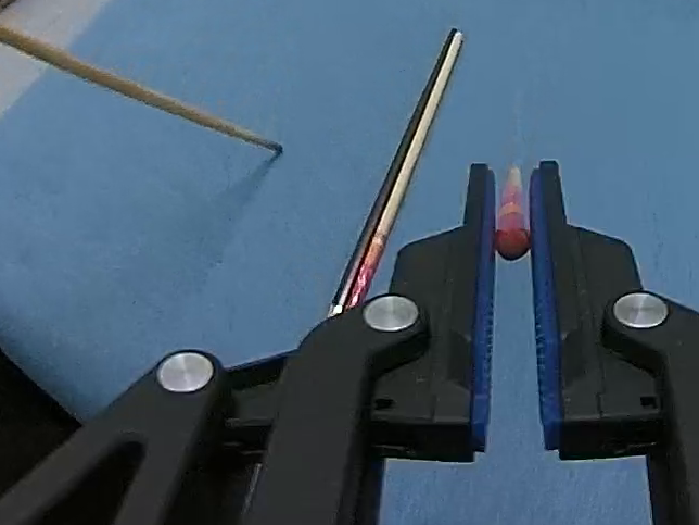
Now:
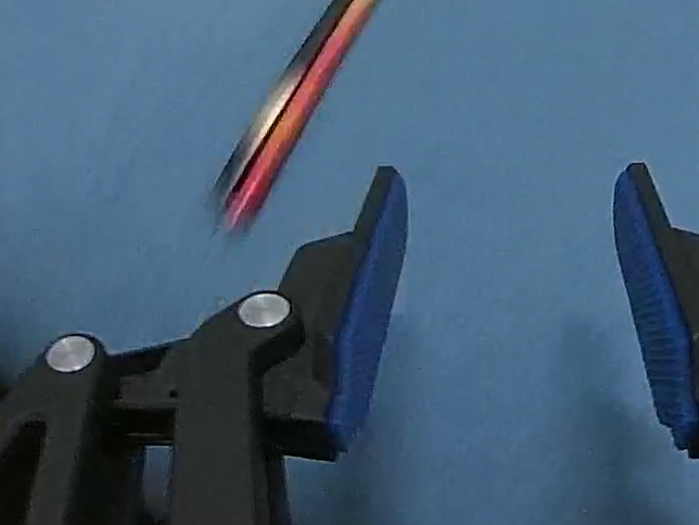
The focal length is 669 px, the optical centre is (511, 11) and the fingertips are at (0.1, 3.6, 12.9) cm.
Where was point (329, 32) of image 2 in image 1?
[377, 221]
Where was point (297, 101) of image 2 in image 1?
[362, 273]
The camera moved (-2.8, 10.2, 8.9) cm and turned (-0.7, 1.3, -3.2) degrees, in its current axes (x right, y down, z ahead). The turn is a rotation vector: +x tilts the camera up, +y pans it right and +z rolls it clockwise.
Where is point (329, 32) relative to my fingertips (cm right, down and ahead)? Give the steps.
Match in image 1: (377, 221)
Lens distortion: too large to triangulate
Estimated depth ≈ 20.9 cm
Right of the camera = (x - centre x) × depth / focal length = (329 - 511) × 20.9 / 669 = -5.7 cm
Down from the camera = (y - centre y) × depth / focal length = (32 - 11) × 20.9 / 669 = 0.7 cm
From the fingertips = (right, down, depth) - fingertips = (-5.7, 0.7, 20.9) - (0.1, 3.6, 12.9) = (-5.8, -2.9, 8.0) cm
Is that point where the fingertips would close? no
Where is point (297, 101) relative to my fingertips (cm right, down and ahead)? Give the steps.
Match in image 1: (362, 273)
Lens distortion: too large to triangulate
Estimated depth ≈ 18.7 cm
Right of the camera ≈ -6.2 cm
Down from the camera ≈ 2.6 cm
From the fingertips = (right, down, depth) - fingertips = (-6.2, 2.6, 18.7) - (0.1, 3.6, 12.9) = (-6.3, -1.0, 5.8) cm
Is that point where the fingertips would close? no
